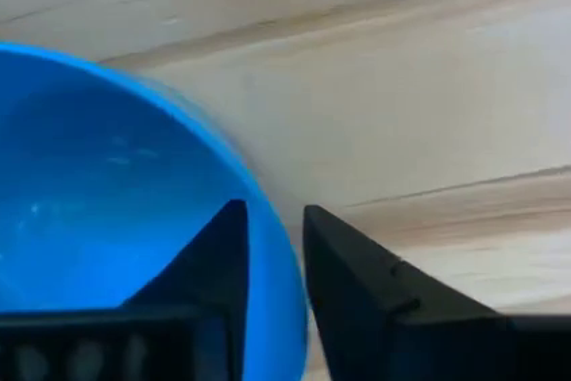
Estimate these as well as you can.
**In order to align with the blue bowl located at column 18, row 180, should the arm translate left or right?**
left

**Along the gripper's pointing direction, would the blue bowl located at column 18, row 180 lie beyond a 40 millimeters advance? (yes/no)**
no

